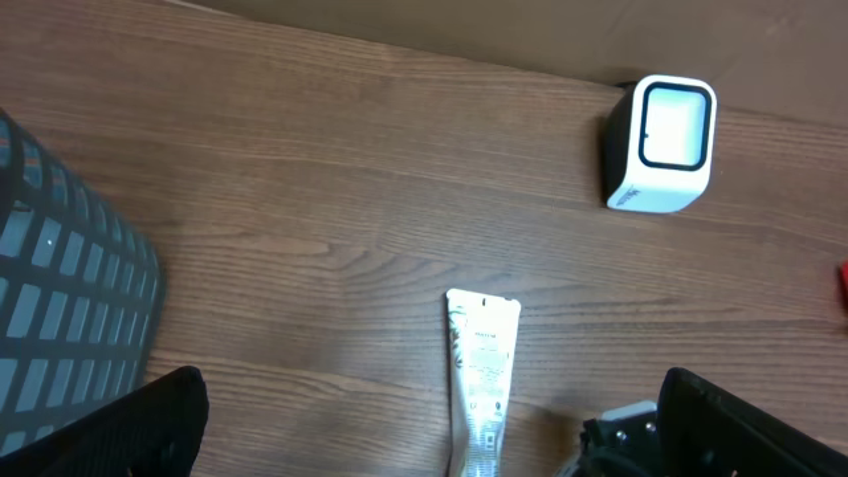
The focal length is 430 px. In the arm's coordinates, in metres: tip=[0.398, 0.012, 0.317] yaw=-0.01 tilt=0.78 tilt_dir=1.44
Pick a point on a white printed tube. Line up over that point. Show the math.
White printed tube: pixel (481, 313)
Going straight down, the gripper lands at: (380, 382)
Gap right in the image ≈ 0.094 m
Gap up in the image ≈ 0.065 m
Image right, in the arm's axes = (cos(yaw), sin(yaw)) = (cos(-0.01), sin(-0.01)) = (1.000, -0.010)
Image up, in the arm's axes = (-sin(yaw), cos(yaw)) = (0.010, 1.000)
Move = gap right * image right + gap up * image up = 0.094 * (1.000, -0.010) + 0.065 * (0.010, 1.000) = (0.095, 0.064) m
New position = tip + move = (0.398, 0.012) + (0.095, 0.064) = (0.493, 0.076) m
Length of the move = sqrt(0.095^2 + 0.064^2) = 0.115 m
Already lined up (within 0.02 m)? 0.115 >= 0.02, so no
